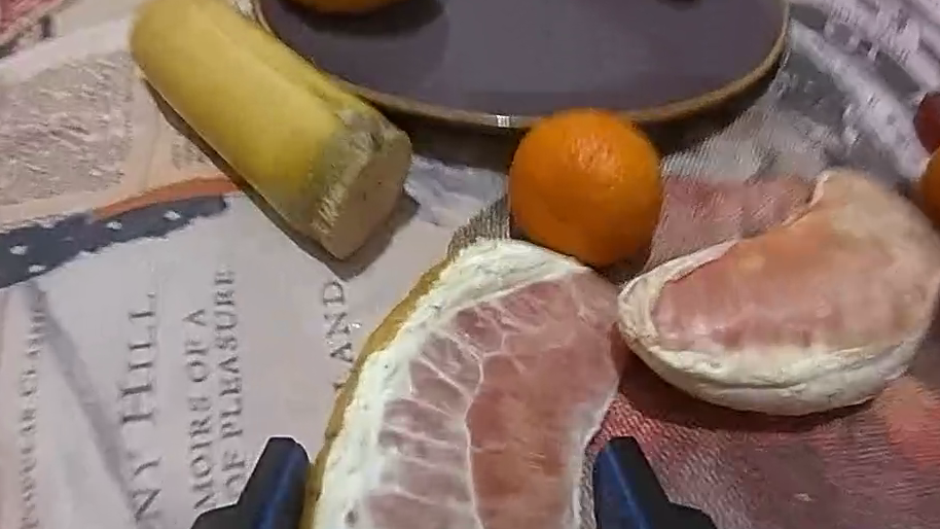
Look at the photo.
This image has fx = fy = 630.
Q: How far is the big peeled pomelo segment at (455, 504) located from the red grape at (939, 117)? [millimeters]
A: 201 mm
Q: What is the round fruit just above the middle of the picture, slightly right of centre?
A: A mandarin orange
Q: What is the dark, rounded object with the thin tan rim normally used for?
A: Serving or holding food
Q: How much distance separates the camera from the newspaper-print cloth at (42, 298)? [millimeters]
A: 140 mm
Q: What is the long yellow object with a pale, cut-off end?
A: It is a piece of banana with its peel on.
